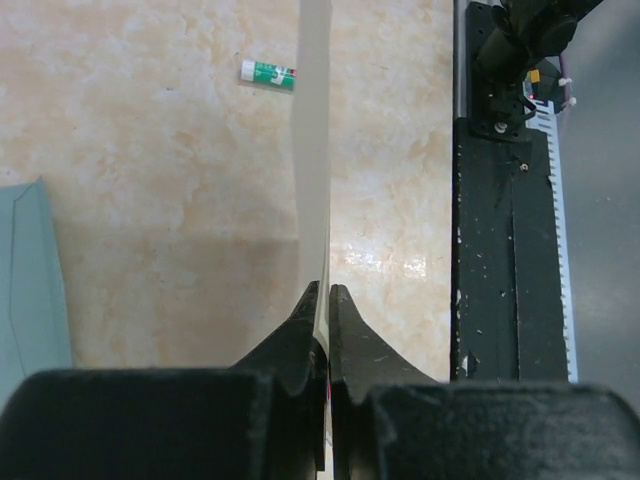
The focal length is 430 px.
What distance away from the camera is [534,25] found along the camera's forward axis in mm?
409

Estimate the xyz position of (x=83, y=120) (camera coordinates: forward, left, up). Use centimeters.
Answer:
(39.7, 21.7, 11.0)

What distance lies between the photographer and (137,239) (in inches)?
14.71

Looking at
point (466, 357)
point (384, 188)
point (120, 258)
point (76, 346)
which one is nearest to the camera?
point (76, 346)

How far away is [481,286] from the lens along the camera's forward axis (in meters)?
0.426

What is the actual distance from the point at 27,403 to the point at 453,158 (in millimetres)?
487

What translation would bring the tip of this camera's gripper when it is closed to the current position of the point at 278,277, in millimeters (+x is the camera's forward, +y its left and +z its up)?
(240, 39, -14)

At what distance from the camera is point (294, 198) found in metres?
0.417

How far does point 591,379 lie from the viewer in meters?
0.416

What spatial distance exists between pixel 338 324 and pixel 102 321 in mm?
305

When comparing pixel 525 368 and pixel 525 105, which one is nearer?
pixel 525 368

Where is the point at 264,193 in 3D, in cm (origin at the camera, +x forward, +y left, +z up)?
(41.1, 5.2, 4.4)

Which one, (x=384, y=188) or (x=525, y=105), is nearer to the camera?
(x=384, y=188)

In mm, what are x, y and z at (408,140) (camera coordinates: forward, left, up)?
(467, -96, 108)

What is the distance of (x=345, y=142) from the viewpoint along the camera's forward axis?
44.9cm

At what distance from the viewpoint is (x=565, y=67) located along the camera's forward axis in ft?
1.793

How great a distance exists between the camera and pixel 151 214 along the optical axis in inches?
15.07

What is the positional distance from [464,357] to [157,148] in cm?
34.6

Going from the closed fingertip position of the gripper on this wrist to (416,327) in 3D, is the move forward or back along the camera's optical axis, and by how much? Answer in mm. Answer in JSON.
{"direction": "forward", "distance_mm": 252}

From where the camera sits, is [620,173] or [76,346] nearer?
[76,346]

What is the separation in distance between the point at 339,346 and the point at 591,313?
0.449 m

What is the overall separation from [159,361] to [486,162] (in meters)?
0.384

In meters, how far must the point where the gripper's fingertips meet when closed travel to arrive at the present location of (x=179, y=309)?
0.248

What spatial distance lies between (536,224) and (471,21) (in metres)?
0.267

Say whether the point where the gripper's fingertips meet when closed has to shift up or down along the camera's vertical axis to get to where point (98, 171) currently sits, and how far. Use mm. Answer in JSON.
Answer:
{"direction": "up", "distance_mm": 80}

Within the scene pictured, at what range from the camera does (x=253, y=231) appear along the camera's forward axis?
397 millimetres

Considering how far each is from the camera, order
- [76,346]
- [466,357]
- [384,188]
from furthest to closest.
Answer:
[384,188]
[466,357]
[76,346]
